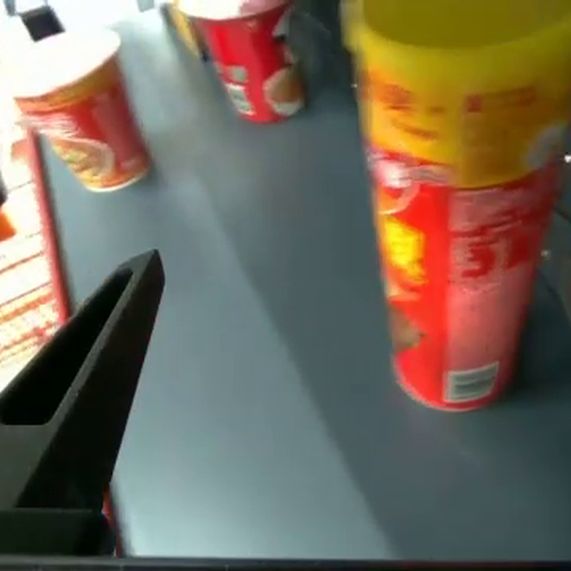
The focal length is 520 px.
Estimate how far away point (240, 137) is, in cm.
48.6
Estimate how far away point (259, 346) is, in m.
0.342
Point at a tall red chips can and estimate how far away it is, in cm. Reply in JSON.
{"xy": [68, 76], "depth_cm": 37.1}
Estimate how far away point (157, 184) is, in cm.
45.6
